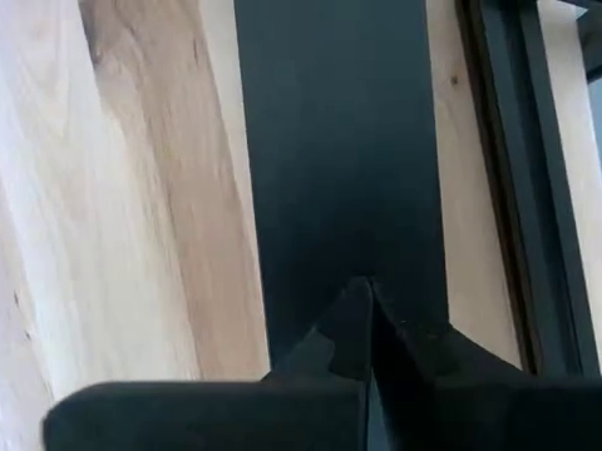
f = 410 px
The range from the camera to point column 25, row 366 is 0.162 meters.
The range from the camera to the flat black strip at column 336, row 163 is 0.117 meters.
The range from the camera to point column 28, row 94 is 0.156 meters.
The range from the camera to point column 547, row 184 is 0.136 meters.
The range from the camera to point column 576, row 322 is 0.136 meters.
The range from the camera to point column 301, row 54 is 0.116 meters.
